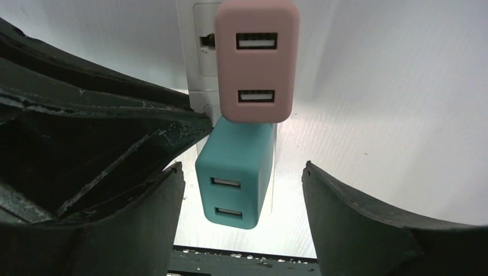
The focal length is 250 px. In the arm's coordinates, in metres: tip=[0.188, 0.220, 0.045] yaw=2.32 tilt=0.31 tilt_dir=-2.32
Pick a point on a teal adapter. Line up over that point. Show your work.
Teal adapter: pixel (234, 160)
Going straight down, the gripper lands at: (243, 166)
Gap right in the image ≈ -0.002 m
Gap up in the image ≈ 0.036 m
Image right, in the arm's axes = (cos(yaw), sin(yaw)) = (cos(2.32), sin(2.32)) = (-0.681, 0.732)
Image up, in the arm's axes = (-sin(yaw), cos(yaw)) = (-0.732, -0.681)
Move = gap right × image right + gap up × image up = -0.002 × (-0.681, 0.732) + 0.036 × (-0.732, -0.681) = (-0.025, -0.026) m
Target = tip + move = (0.188, 0.220) + (-0.025, -0.026) = (0.163, 0.194) m
Distance to move = √((-0.025)² + (-0.026)²) = 0.036 m
Lined up to begin with (within 0.02 m)? 0.036 ≥ 0.02, so no
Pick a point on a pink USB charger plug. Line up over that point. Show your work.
Pink USB charger plug: pixel (256, 23)
Going straight down, the gripper lands at: (243, 166)
Gap right in the image ≈ 0.005 m
Gap up in the image ≈ 0.085 m
Image right, in the arm's axes = (cos(yaw), sin(yaw)) = (cos(2.32), sin(2.32)) = (-0.681, 0.732)
Image up, in the arm's axes = (-sin(yaw), cos(yaw)) = (-0.732, -0.681)
Move = gap right × image right + gap up × image up = 0.005 × (-0.681, 0.732) + 0.085 × (-0.732, -0.681) = (-0.066, -0.054) m
Target = tip + move = (0.188, 0.220) + (-0.066, -0.054) = (0.122, 0.166) m
Distance to move = √((-0.066)² + (-0.054)²) = 0.085 m
Lined up to begin with (within 0.02 m)? 0.085 ≥ 0.02, so no
